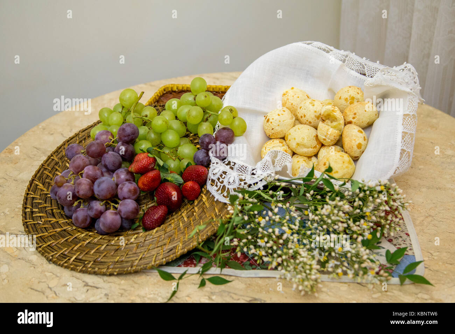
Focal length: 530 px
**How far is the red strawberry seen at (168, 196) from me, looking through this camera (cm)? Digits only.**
65.3

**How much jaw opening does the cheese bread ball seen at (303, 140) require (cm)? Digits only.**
4.8

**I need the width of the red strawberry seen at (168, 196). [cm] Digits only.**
3.4

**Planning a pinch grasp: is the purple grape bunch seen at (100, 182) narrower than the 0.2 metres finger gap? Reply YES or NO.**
YES.

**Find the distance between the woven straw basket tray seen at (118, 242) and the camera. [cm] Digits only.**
61.9

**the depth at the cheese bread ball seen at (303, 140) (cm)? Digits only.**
69.8

